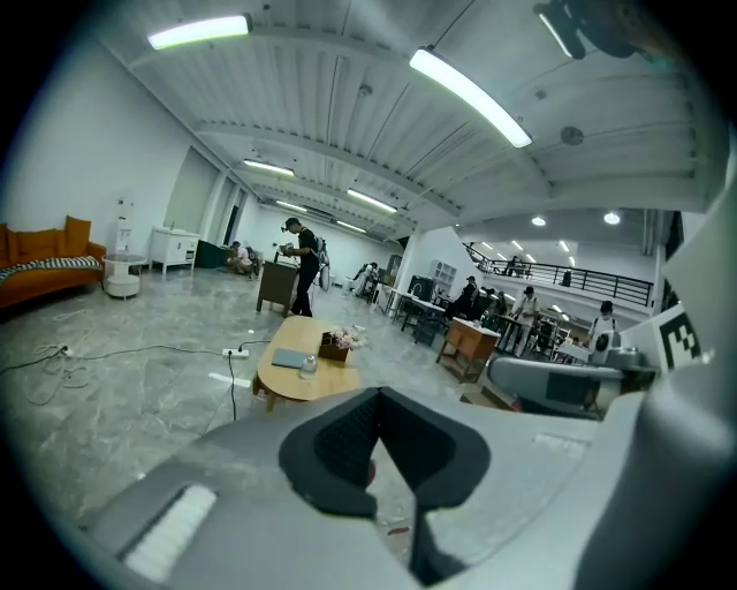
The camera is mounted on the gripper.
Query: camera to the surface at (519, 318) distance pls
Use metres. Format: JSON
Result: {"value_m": 3.04}
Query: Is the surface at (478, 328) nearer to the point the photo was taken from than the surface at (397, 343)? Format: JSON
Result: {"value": true}
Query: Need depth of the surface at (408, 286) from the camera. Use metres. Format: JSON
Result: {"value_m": 4.64}
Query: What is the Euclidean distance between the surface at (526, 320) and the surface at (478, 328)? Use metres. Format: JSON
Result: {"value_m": 2.11}
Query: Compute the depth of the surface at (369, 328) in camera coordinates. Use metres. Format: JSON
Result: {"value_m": 3.12}
